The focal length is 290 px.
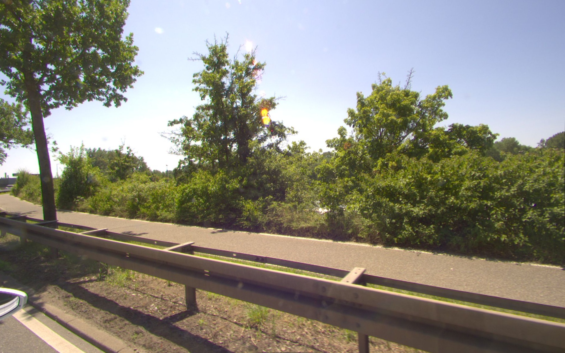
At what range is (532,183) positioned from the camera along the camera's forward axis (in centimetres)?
450

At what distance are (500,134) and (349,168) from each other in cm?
390

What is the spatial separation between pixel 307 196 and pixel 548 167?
519 cm

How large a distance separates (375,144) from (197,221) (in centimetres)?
592

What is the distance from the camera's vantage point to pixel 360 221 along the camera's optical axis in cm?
608

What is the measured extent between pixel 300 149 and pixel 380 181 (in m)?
4.47

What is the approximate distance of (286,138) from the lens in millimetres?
10711

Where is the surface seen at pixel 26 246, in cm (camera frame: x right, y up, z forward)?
(-543, -131, 611)

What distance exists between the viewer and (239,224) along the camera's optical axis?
299 inches

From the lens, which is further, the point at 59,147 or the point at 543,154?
the point at 59,147

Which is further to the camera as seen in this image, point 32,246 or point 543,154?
point 32,246

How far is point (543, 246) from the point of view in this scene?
178 inches

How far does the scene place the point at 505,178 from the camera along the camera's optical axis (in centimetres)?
490

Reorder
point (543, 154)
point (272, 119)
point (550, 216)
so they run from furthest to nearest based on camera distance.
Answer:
point (272, 119)
point (543, 154)
point (550, 216)

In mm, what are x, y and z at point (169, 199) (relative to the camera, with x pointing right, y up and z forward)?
(-3970, -602, 10120)

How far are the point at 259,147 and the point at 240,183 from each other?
115 centimetres

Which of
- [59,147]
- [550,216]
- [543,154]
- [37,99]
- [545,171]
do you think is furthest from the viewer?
[59,147]

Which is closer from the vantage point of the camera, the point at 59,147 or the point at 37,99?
the point at 37,99

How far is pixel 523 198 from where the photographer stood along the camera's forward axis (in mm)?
5175

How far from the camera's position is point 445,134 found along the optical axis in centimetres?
753

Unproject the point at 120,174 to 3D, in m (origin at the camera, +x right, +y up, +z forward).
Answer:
(-11.93, 0.54, 21.27)

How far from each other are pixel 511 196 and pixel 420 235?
1.55m

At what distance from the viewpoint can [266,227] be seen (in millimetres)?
7248
